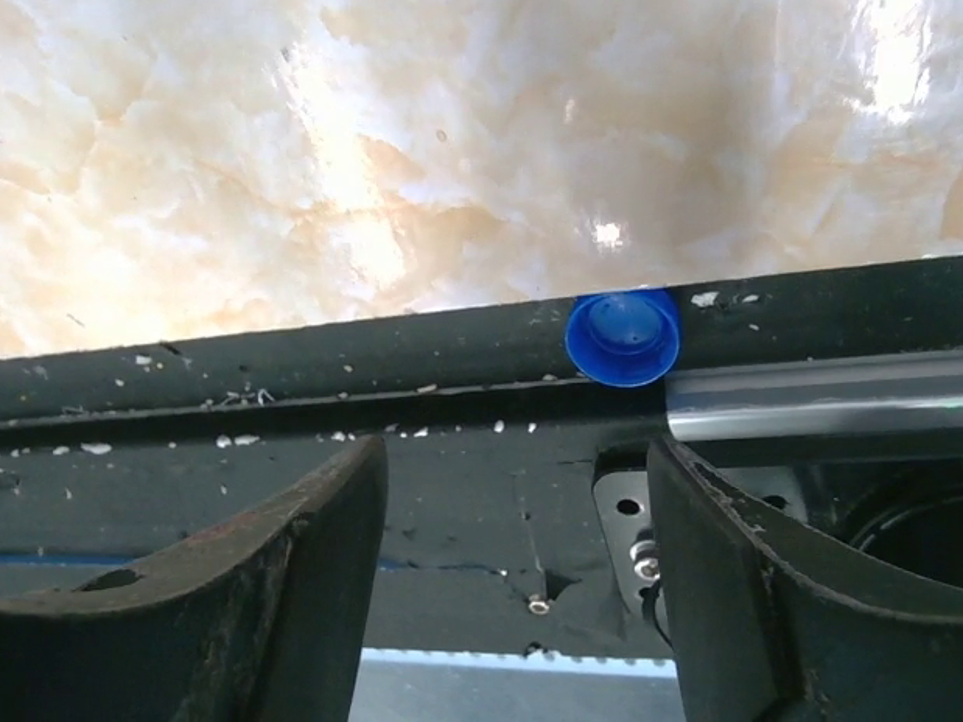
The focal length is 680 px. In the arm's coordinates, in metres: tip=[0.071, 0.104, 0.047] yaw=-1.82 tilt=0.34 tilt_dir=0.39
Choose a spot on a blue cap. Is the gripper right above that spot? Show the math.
Blue cap: at (624, 336)
Where the gripper would land: (559, 319)
Gap right in the picture ≈ 0.019 m
Gap up in the picture ≈ -0.001 m
Picture right, in the arm's axes = (cos(yaw), sin(yaw)) = (cos(-1.82), sin(-1.82)) = (-0.247, -0.969)
Picture up, in the arm's axes = (-sin(yaw), cos(yaw)) = (0.969, -0.247)
Move = gap right · picture right + gap up · picture up = 0.019 · (-0.247, -0.969) + (-0.001) · (0.969, -0.247) = (-0.006, -0.018) m
Goal = tip + move = (0.071, 0.104) + (-0.006, -0.018) = (0.065, 0.086) m
Length of the move = √((-0.006)² + (-0.018)²) = 0.019 m
Lined up (within 0.02 m)? 0.019 < 0.02, so yes
